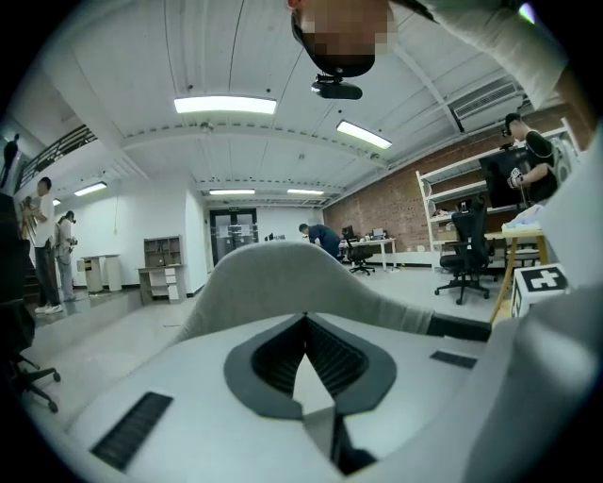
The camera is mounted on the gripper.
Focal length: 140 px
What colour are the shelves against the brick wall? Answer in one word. White
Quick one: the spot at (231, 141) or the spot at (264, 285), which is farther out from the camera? spot at (231, 141)
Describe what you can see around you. I'm in a bright indoor workspace with a white ceiling, long ceiling lights and a brick wall on one side. Several people are standing or working around the room, among desks, shelves and black office chairs. My dark gripper jaws are in the foreground, and a person with a pixelated face and a head-mounted device leans in from the top.
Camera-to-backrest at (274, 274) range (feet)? 1.0
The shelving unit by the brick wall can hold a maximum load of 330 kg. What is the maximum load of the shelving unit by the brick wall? 330 kg
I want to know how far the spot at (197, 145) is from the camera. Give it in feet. 6.7
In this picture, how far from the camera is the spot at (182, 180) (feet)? 8.3
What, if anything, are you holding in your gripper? Nothing that I can see.
